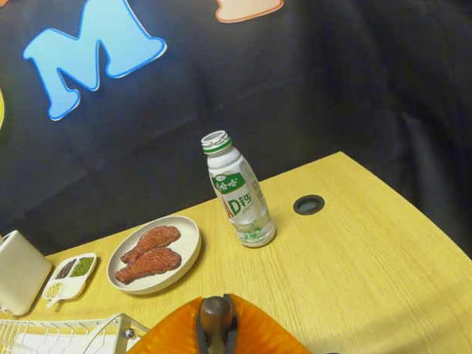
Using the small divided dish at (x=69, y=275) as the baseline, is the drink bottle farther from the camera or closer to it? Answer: Closer.
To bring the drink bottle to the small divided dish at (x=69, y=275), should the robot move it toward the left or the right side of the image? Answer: Left.
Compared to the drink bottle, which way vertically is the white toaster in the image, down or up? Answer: Down.
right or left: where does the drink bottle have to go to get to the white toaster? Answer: Left.
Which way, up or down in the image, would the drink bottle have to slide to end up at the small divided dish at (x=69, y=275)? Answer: Down.
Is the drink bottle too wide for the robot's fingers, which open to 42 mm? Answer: Yes.
